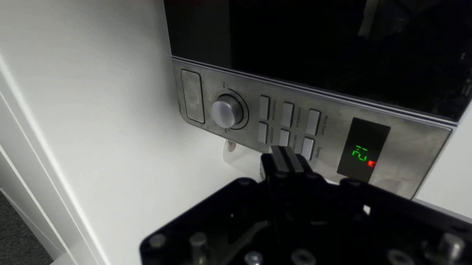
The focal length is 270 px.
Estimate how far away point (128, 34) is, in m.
0.229
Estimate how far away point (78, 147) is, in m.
0.224
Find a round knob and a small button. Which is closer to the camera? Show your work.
Round knob: at (226, 108), depth ~ 23.7 cm
Small button: at (287, 111), depth ~ 21.1 cm
Compare the depths: 21.1 < 23.7
Closer: small button
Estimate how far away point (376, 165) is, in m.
0.189
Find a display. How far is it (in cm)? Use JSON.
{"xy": [367, 134], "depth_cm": 18.3}
